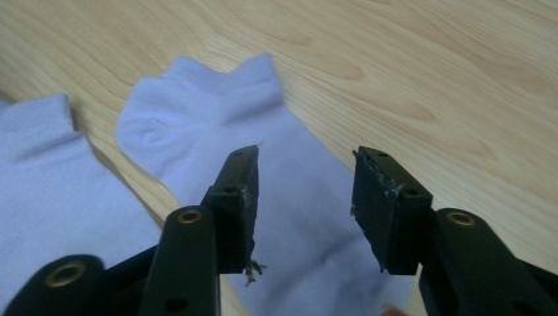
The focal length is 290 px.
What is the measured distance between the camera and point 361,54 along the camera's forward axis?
184 mm

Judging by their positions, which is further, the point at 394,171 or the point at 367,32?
the point at 367,32

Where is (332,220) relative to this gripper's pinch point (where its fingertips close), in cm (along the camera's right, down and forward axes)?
(1.9, 2.6, 3.7)

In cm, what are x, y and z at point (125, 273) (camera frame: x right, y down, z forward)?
(-3.3, 2.5, 6.1)

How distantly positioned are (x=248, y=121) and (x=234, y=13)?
8.4cm

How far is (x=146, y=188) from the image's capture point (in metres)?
0.16

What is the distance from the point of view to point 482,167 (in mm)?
158

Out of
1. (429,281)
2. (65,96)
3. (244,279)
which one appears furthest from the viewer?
(65,96)

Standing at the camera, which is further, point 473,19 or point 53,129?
point 473,19

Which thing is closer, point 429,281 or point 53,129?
point 429,281

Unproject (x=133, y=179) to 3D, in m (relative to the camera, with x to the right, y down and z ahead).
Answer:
(-0.080, 0.012, 0.158)

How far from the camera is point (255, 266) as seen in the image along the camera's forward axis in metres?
0.14

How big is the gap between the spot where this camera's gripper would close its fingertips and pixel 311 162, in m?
0.05

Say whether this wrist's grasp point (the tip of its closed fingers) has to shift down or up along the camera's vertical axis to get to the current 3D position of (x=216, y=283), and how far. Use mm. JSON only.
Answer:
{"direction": "down", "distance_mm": 17}

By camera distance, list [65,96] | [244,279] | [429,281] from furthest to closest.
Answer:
[65,96] > [244,279] > [429,281]

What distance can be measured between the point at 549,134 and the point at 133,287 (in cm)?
21.7

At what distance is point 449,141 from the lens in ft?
0.54

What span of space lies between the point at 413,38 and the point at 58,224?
0.24 m

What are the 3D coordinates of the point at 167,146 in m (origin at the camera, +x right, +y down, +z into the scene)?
(-0.064, -0.006, 0.164)

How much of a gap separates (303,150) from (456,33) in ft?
0.44

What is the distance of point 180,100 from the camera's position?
0.561 ft

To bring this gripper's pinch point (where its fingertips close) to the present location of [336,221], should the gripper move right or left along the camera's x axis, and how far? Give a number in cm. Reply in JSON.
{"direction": "right", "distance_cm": 2.1}

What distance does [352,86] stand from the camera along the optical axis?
177 mm

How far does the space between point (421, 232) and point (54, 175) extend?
179 mm

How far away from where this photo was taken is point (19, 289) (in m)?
0.14

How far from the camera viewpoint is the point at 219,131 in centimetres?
16.8

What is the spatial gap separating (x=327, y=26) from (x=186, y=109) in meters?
0.11
